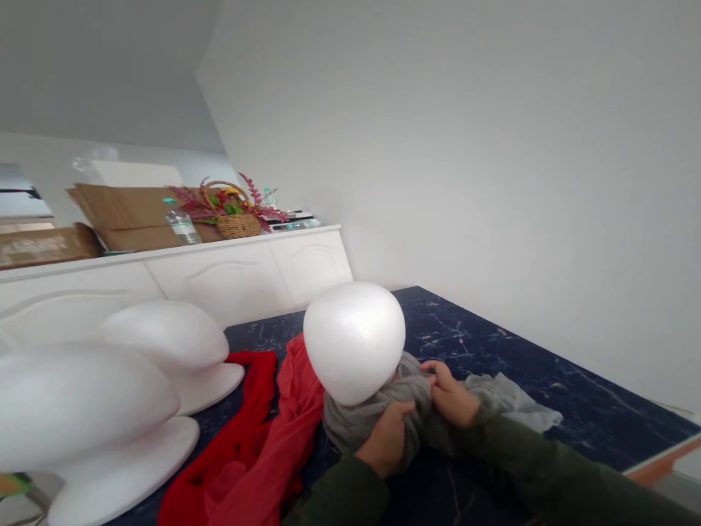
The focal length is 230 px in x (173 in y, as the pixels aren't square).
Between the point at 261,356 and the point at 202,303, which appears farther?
the point at 202,303

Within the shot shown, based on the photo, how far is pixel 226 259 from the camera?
95.9 cm

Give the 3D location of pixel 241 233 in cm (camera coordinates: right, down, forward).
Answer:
(-41.8, -14.8, 94.8)

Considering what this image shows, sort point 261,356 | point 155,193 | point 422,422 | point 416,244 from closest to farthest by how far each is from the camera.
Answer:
point 422,422, point 261,356, point 155,193, point 416,244

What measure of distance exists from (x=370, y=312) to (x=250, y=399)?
1.217ft

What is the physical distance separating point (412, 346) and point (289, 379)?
11.65 inches

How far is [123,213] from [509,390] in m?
1.205

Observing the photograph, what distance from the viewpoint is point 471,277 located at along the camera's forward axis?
5.499 ft

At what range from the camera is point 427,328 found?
0.626 m

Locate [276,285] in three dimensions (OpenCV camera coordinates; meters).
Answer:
(-0.332, 0.136, 1.076)

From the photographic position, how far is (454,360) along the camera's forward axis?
468mm

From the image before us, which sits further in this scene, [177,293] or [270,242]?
[270,242]

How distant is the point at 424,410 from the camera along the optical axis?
11.37 inches

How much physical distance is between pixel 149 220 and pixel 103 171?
247 millimetres

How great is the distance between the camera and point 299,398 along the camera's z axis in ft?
1.366

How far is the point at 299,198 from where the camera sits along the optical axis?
172.5 cm

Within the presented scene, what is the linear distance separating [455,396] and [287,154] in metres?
2.037

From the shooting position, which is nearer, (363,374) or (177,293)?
(363,374)

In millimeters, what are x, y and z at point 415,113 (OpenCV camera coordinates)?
(509, -1522, 1795)

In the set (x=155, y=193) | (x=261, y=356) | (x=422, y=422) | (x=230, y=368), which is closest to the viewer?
(x=422, y=422)

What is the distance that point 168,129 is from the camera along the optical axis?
194.3 cm

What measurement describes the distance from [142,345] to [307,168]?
1.727 meters

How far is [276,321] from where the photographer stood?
87.5 centimetres
